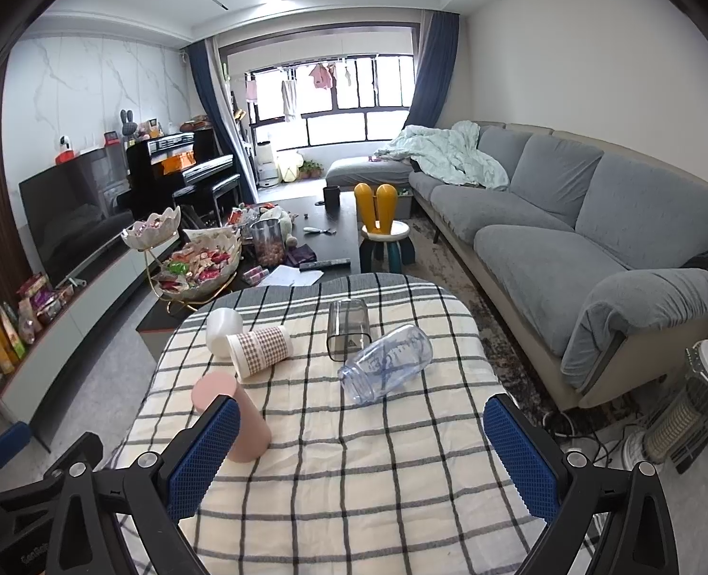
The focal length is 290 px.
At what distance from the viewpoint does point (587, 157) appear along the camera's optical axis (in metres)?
1.087

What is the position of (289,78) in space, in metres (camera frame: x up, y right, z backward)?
(3.202, -0.988, -3.567)

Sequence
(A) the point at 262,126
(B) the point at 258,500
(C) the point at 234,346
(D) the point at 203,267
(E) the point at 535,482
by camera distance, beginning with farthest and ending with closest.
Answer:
(A) the point at 262,126 → (D) the point at 203,267 → (C) the point at 234,346 → (B) the point at 258,500 → (E) the point at 535,482

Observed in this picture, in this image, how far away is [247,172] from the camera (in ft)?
10.390

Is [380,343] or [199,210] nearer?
[380,343]

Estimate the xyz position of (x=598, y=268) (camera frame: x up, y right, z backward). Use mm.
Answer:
(91, 881, -791)

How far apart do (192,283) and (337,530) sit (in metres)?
0.726

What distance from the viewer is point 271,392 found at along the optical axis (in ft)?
1.321

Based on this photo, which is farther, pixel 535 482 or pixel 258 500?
pixel 258 500

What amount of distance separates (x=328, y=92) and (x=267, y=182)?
1817 millimetres

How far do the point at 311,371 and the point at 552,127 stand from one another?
7.568ft

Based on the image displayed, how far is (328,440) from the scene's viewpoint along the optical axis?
1.084 ft

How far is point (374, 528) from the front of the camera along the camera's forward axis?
228 millimetres

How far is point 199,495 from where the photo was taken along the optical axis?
0.210ft

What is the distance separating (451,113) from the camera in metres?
2.900

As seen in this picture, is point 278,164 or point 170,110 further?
point 278,164

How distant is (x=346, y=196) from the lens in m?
1.675

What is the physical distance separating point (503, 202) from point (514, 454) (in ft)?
5.425

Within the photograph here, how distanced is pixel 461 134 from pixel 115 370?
3.161m

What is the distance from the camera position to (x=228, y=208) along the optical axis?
311.6cm

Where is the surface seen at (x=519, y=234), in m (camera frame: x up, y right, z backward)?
(0.226, 0.655, -1.029)

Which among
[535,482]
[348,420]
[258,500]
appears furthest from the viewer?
[348,420]

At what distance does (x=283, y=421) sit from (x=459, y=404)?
0.240 metres
